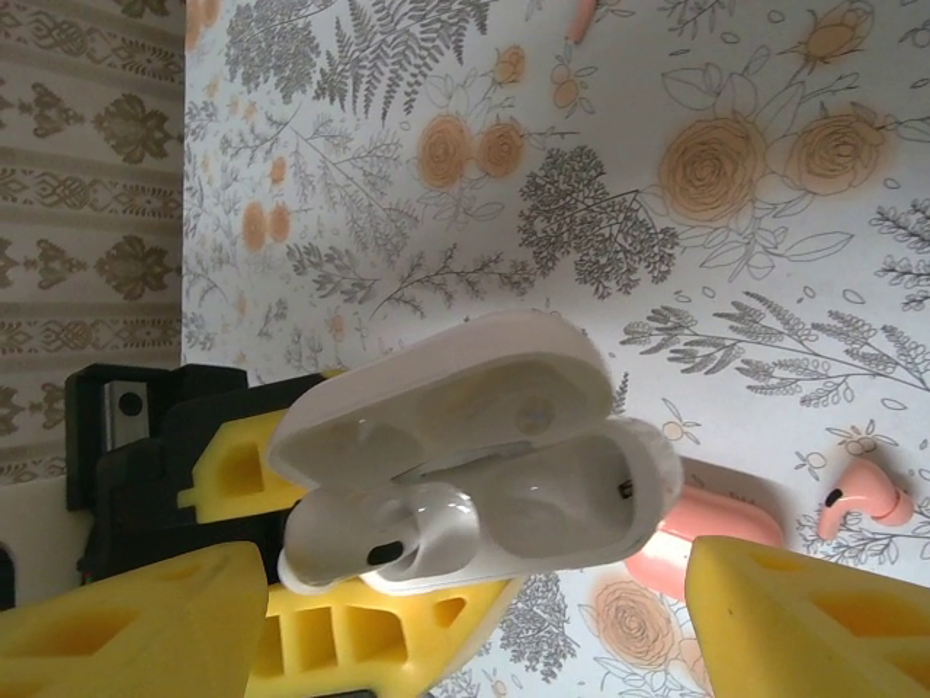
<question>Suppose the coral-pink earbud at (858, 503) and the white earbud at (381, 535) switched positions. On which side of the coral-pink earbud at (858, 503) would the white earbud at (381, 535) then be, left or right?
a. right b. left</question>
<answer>a</answer>
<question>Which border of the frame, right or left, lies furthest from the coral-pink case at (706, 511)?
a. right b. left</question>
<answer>b</answer>
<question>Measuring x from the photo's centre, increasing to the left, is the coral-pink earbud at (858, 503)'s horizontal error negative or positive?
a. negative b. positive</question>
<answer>a</answer>
